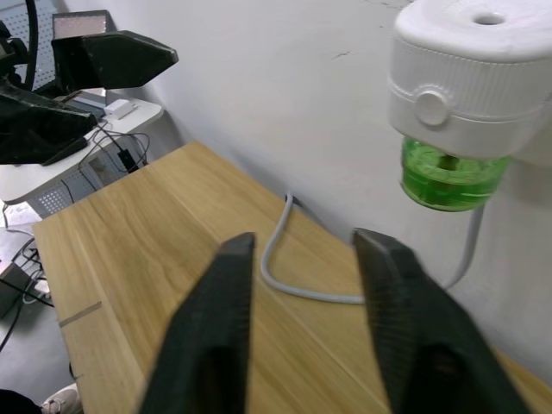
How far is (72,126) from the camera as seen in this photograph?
0.136 meters

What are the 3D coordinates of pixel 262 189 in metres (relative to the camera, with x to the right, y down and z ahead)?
(-0.017, -0.021, 0.449)

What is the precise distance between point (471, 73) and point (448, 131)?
2.0 centimetres

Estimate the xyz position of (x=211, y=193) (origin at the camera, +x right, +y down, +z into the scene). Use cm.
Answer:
(-8.7, -1.6, 45.9)

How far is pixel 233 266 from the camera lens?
0.078m

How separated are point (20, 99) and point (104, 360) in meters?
0.245

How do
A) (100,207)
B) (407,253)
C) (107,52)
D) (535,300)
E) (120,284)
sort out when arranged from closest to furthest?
(407,253)
(107,52)
(535,300)
(120,284)
(100,207)

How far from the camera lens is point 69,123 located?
5.35 inches

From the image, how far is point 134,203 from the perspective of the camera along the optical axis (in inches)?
18.78

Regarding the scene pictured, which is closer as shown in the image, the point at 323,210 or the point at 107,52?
the point at 107,52

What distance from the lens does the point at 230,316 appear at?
0.065 metres

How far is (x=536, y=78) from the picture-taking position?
0.098 metres

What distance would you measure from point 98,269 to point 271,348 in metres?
0.230

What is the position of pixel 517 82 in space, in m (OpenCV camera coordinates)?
(0.072, -0.036, 0.098)

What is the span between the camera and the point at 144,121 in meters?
0.832

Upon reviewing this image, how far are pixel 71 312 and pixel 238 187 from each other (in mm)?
239

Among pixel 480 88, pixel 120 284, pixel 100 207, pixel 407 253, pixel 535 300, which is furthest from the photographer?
pixel 100 207

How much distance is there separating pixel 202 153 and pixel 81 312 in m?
0.293

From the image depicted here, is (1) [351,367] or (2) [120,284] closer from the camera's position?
(1) [351,367]

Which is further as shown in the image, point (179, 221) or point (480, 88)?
point (179, 221)

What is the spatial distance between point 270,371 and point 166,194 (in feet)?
0.974

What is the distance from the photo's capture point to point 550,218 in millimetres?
183

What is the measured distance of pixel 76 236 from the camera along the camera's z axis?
43.8 cm
